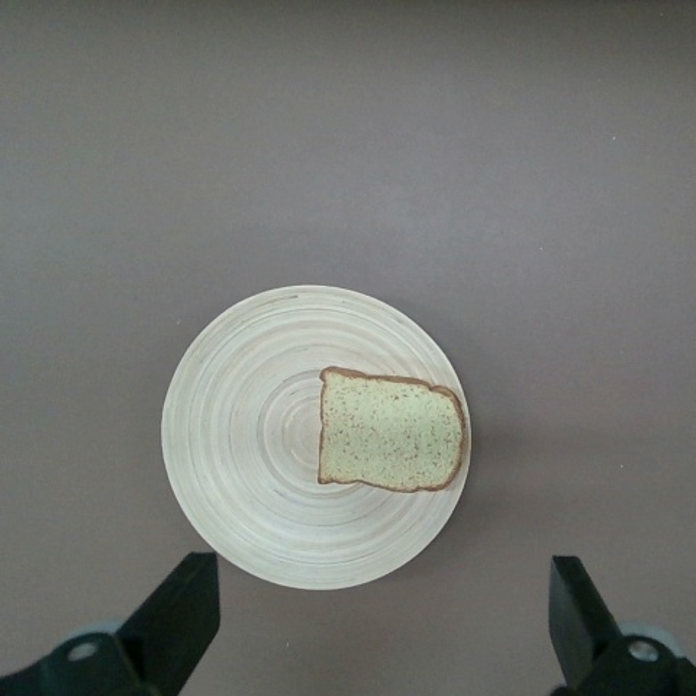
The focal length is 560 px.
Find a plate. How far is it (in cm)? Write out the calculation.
Position in the image: (241, 409)
Edge pixels: (316, 286), (316, 587)
Span in the image = 587 - 286 = 301 px
True span ≈ 29.7 cm
Distance from the camera = focal length × true span / span in the image = 560 × 29.7 / 301 = 55.3 cm
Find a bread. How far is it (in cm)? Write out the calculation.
Position in the image: (393, 431)
Edge pixels: (321, 424), (466, 439)
Span in the image = √((466 - 321)² + (439 - 424)²) = 146 px
True span ≈ 14.2 cm
Distance from the camera = focal length × true span / span in the image = 560 × 14.2 / 146 = 54.5 cm
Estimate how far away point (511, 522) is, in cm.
58.1
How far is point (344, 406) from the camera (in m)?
0.542
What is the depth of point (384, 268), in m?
0.563
